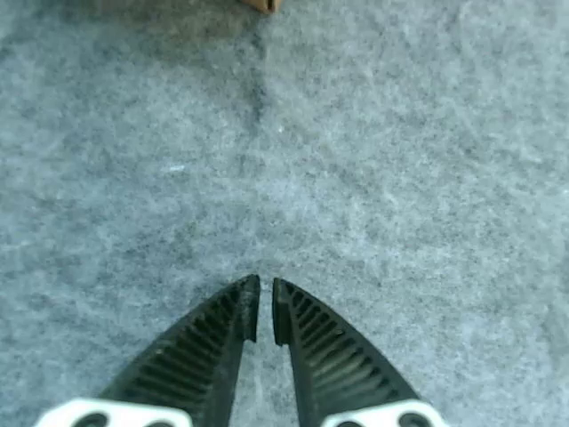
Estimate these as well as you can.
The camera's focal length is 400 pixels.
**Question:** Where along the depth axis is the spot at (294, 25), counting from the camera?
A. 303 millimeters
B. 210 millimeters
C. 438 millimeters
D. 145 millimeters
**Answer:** D. 145 millimeters

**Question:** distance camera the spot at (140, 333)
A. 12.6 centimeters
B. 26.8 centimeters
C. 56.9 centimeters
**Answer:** A. 12.6 centimeters

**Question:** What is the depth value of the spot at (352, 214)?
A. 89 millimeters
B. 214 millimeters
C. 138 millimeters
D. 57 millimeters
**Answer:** C. 138 millimeters

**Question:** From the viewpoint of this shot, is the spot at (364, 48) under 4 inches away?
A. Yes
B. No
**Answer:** B. No

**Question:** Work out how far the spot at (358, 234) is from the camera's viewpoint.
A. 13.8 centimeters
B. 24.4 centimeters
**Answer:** A. 13.8 centimeters

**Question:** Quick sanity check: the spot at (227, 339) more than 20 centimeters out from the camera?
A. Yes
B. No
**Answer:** B. No

